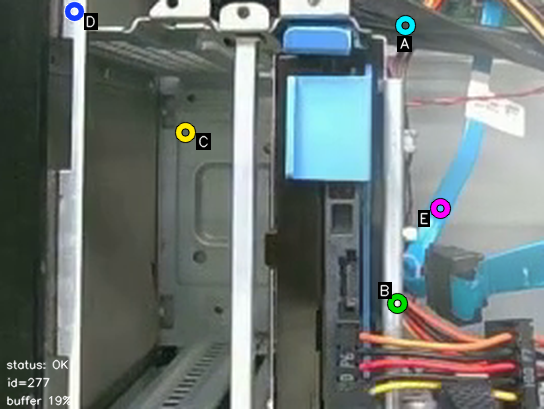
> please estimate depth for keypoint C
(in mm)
365
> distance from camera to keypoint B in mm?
217
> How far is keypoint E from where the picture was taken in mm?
289
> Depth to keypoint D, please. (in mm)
199
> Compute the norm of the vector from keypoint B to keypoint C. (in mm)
174
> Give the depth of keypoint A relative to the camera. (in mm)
273
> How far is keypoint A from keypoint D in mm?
120
